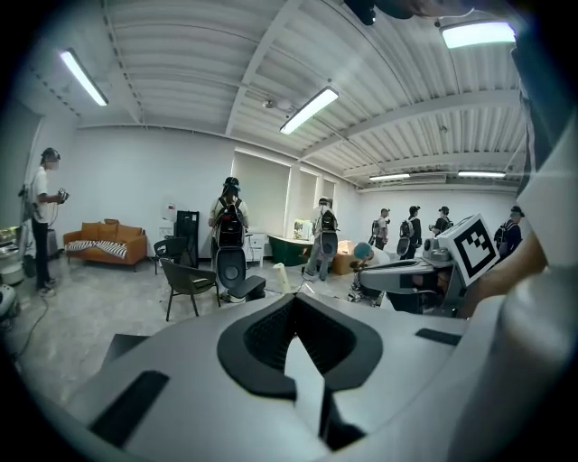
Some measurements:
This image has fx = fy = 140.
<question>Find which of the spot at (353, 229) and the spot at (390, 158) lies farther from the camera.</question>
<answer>Farther: the spot at (353, 229)</answer>
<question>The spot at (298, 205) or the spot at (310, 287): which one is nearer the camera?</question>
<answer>The spot at (310, 287), by the look of it.</answer>
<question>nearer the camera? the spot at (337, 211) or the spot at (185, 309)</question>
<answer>The spot at (185, 309) is nearer the lens.</answer>
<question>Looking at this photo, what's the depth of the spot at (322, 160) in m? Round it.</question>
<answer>About 3.6 m.</answer>
